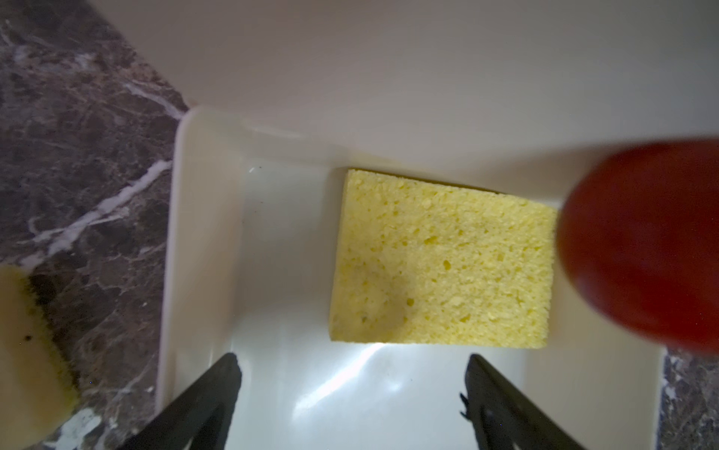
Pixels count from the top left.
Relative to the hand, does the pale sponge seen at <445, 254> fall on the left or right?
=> right
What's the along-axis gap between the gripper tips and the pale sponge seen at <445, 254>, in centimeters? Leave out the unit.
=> 4.5
